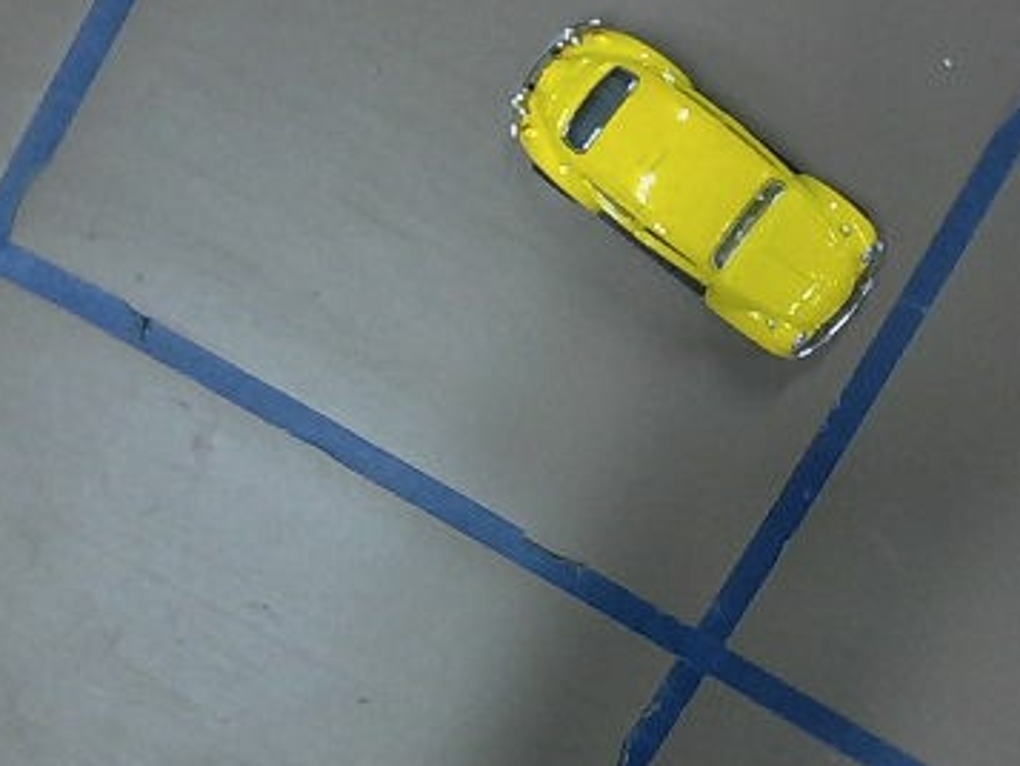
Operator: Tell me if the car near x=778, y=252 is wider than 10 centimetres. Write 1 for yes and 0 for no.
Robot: 0
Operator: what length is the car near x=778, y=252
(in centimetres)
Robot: It comes to about 11.5 centimetres.
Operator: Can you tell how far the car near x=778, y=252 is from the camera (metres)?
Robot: About 0.364 metres from the camera.
